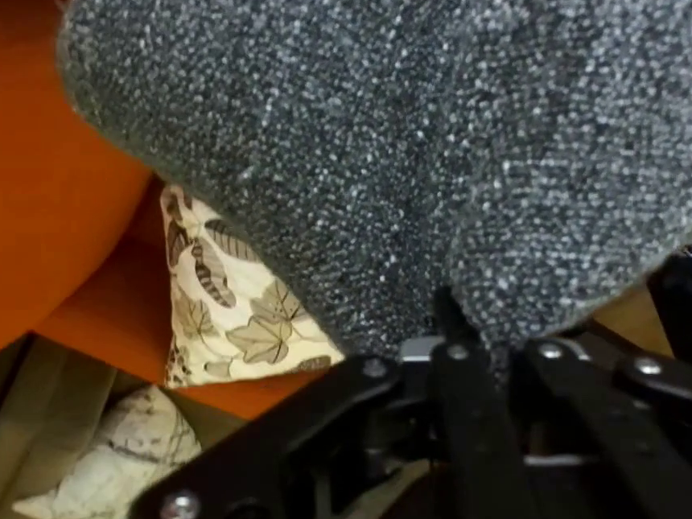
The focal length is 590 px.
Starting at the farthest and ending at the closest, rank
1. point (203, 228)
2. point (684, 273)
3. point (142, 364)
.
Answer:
point (684, 273)
point (142, 364)
point (203, 228)

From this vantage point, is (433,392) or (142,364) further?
(142,364)

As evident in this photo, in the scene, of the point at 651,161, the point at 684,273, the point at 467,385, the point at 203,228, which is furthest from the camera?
the point at 684,273

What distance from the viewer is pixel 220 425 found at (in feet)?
5.436

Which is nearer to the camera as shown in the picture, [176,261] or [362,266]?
[362,266]

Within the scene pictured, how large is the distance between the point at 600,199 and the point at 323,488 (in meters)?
0.088

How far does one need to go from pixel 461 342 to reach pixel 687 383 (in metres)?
0.045

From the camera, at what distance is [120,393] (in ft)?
5.010

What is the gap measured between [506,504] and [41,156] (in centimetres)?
64.2

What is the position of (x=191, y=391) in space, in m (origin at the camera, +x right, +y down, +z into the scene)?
(-0.264, 0.227, 1.027)

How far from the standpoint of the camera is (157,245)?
3.483ft

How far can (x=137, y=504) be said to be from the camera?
0.280ft

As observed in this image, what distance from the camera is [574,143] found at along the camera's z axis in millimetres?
133

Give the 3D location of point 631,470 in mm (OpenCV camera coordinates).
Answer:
(41, 30, 83)

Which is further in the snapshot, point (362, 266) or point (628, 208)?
point (362, 266)

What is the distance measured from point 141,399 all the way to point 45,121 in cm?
107.4

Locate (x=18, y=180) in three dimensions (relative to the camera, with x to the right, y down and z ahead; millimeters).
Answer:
(-333, -80, 612)

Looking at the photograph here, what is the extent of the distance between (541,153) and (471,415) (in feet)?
0.222

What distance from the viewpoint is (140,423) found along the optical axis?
1.482m

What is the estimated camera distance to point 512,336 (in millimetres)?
137

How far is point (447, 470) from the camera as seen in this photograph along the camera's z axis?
0.288 feet

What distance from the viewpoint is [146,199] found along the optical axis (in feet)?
3.305

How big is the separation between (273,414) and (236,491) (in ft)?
0.063
